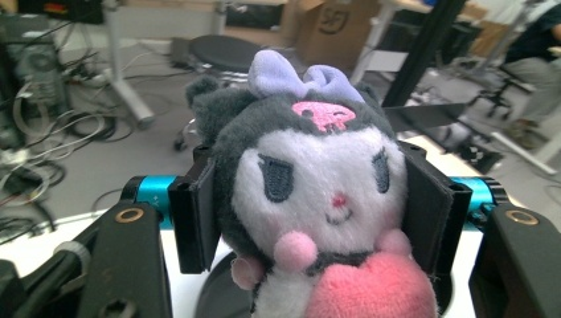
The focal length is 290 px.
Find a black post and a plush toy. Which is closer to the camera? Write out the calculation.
Black post: pixel (438, 21), depth ≈ 116.0 cm
Plush toy: pixel (310, 182), depth ≈ 7.8 cm
Comparison: 7.8 < 116.0
Closer to the camera: plush toy
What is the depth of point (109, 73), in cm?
153.1
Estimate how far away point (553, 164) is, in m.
2.25
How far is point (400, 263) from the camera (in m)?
0.07
